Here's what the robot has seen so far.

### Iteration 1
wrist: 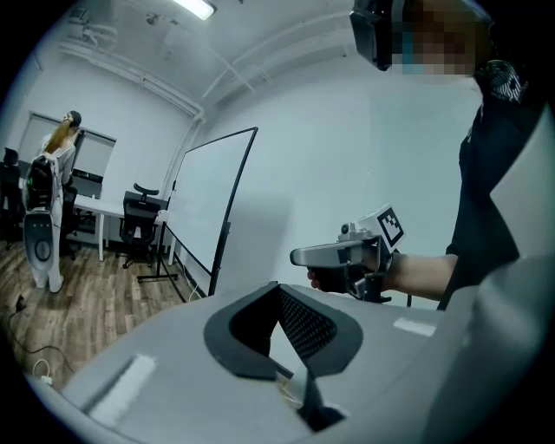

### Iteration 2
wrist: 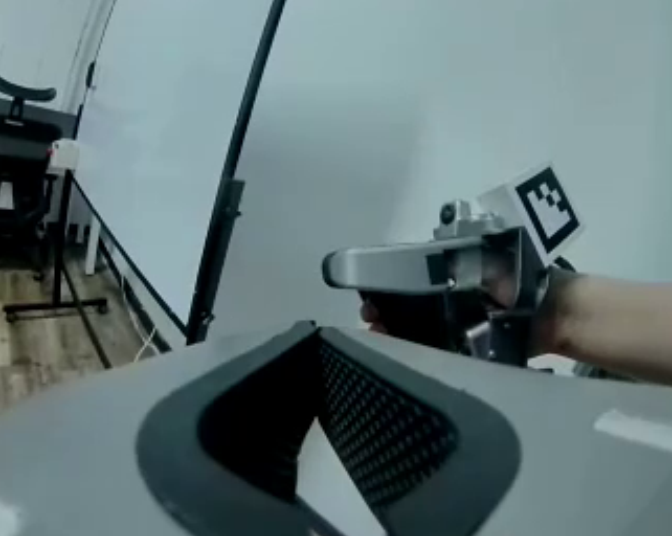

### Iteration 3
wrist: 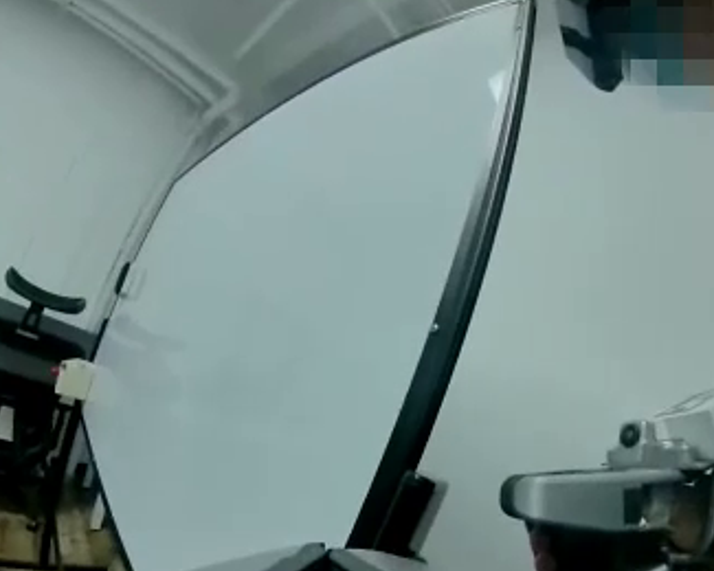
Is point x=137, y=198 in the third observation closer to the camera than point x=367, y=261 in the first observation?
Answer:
no
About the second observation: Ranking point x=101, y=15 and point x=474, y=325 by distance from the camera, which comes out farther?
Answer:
point x=101, y=15
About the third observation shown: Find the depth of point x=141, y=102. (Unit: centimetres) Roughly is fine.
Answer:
224 cm
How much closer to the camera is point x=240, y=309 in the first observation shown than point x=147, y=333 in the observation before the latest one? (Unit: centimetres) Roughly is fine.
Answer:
163 cm
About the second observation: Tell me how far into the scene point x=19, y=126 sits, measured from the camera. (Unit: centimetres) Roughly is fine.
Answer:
109 cm
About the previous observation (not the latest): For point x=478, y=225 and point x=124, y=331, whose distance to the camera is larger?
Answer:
point x=124, y=331
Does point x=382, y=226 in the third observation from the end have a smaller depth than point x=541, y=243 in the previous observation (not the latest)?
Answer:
yes
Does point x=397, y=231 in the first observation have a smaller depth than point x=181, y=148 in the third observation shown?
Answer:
yes
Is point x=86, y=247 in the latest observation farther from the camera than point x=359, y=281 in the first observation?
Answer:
yes
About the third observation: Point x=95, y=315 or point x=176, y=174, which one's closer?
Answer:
point x=95, y=315
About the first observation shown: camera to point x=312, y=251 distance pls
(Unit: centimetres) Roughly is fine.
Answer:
19 cm
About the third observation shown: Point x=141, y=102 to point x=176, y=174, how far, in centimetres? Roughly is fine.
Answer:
64 cm
